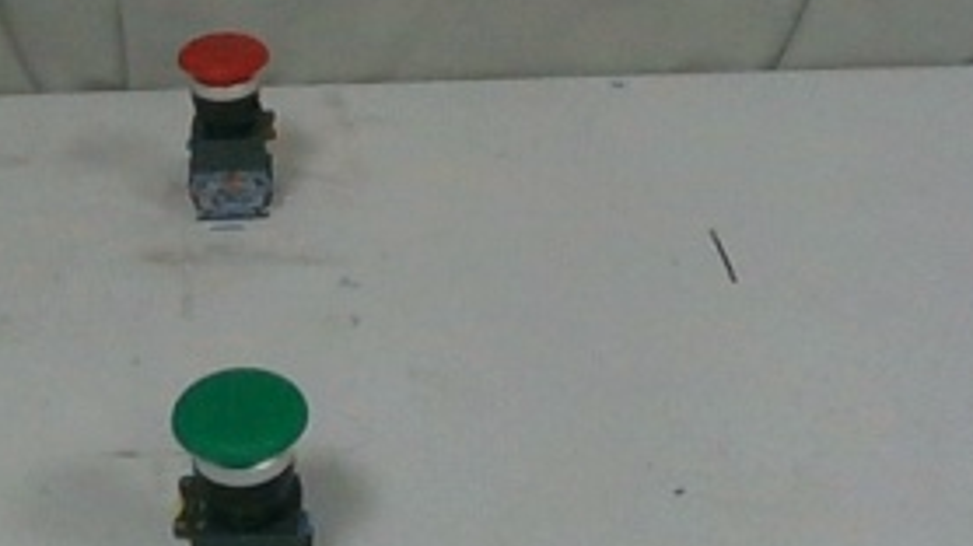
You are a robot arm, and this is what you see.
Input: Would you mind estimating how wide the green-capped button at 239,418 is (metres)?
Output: 0.037 metres.
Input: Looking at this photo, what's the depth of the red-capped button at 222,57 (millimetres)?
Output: 579 millimetres.
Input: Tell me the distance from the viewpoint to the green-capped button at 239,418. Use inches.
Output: 15.2 inches.
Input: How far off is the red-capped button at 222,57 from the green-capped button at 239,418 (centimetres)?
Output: 22.7 centimetres.
